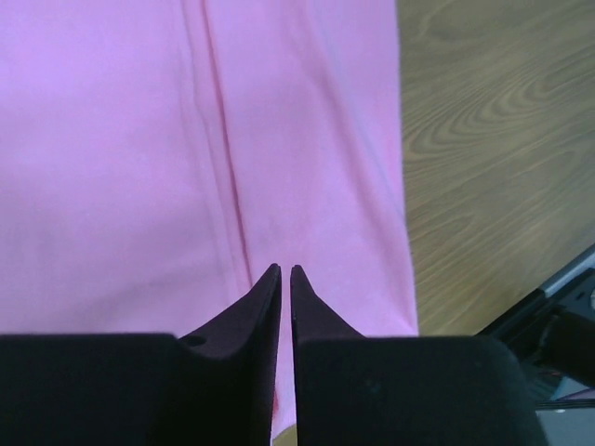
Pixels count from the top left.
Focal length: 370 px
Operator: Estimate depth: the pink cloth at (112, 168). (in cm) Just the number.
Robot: 16.7
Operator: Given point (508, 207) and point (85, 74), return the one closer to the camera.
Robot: point (85, 74)
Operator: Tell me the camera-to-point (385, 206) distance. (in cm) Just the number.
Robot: 24.4
